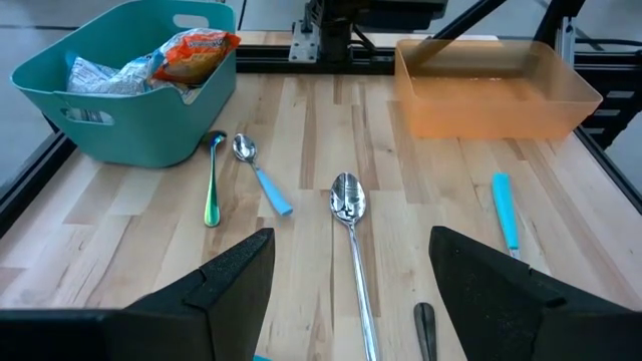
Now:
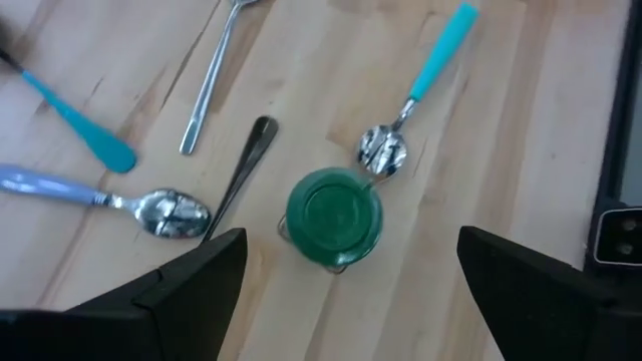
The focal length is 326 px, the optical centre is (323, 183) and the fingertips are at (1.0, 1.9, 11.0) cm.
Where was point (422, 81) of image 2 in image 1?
[511, 233]
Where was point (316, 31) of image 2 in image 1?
[412, 225]
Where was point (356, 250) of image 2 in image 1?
out of view
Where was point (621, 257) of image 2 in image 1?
out of view
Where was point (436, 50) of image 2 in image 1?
[501, 208]
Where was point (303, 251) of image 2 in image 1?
out of view
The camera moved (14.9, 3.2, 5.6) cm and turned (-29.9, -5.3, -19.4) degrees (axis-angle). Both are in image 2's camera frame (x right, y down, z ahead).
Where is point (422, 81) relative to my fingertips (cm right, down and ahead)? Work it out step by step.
In image 1: (511, 233)
Lens distortion: small
Corrected for the turn = (511, 233) rotated by (29.9, 5.3, 19.4) degrees = (555, 130)
Disparity in x = 555 - 422 = 133 px
Pixels from centre = 555 - 323 = 232 px
Depth = (focal length * move right - pixels from centre * move ahead) / disparity = (326 * 14.9 - 232 * 5.6) / 133 = (4857.4 - 1299.2) / 133 = 3558.2 / 133 = 26.8 cm
Right of the camera = (x - centre x) * depth / focal length = (422 - 323) * 26.8 / 326 = 8.1 cm
Down from the camera = (y - centre y) * depth / focal length = (81 - 183) * 26.8 / 326 = -8.4 cm
Offset = (right, down, depth) - fingertips = (8.1, -8.4, 26.8) - (1.0, 1.9, 11.0) = (7.1, -10.3, 15.8) cm
Between the fingers? no
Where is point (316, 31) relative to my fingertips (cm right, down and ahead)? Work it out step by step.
In image 1: (412, 225)
Lens distortion: small
Corrected for the turn = (412, 225) rotated by (29.9, 5.3, 19.4) degrees = (460, 86)
Disparity in x = 460 - 316 = 144 px
Pixels from centre = 460 - 323 = 137 px
Depth = (focal length * move right - pixels from centre * move ahead) / disparity = (326 * 14.9 - 137 * 5.6) / 144 = (4857.4 - 767.2) / 144 = 4090.2 / 144 = 28.4 cm
Right of the camera = (x - centre x) * depth / focal length = (316 - 323) * 28.4 / 326 = -0.6 cm
Down from the camera = (y - centre y) * depth / focal length = (31 - 183) * 28.4 / 326 = -13.2 cm
Offset = (right, down, depth) - fingertips = (-0.6, -13.2, 28.4) - (1.0, 1.9, 11.0) = (-1.6, -15.1, 17.4) cm
Between the fingers? no
